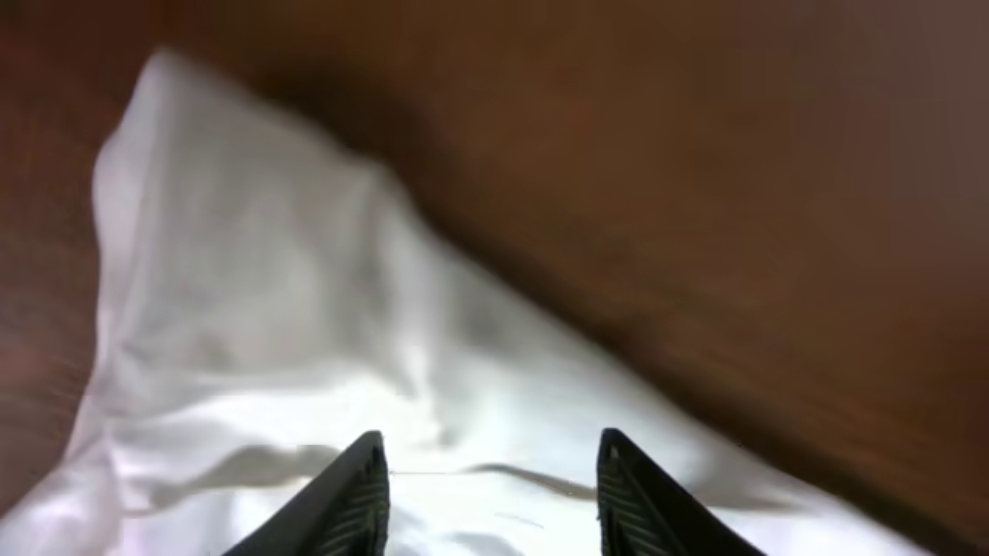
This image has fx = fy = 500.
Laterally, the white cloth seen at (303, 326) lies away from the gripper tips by 4.8 centimetres left.
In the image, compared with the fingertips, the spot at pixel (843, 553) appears lower.
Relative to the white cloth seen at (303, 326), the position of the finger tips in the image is lower.
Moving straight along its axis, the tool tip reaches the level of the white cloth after 3.7 centimetres.
